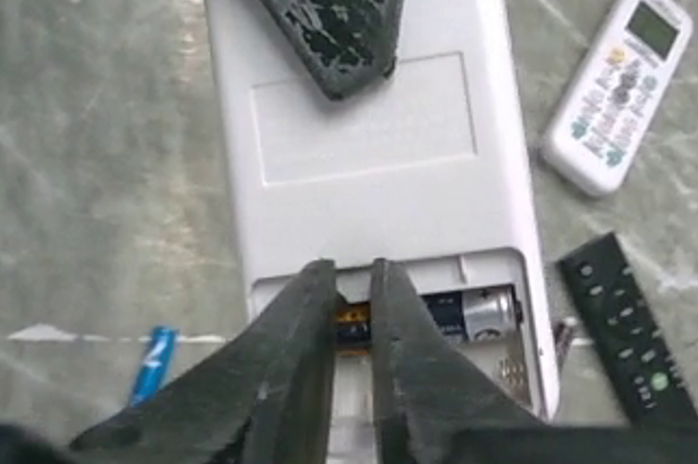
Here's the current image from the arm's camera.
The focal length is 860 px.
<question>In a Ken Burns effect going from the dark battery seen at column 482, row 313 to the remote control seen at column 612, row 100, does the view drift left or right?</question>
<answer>right</answer>
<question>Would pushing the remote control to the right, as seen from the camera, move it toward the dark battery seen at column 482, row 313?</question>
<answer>no</answer>
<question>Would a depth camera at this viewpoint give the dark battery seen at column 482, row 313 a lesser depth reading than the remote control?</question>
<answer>yes</answer>
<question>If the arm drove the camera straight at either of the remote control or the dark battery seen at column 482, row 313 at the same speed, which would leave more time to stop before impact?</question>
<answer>the remote control</answer>
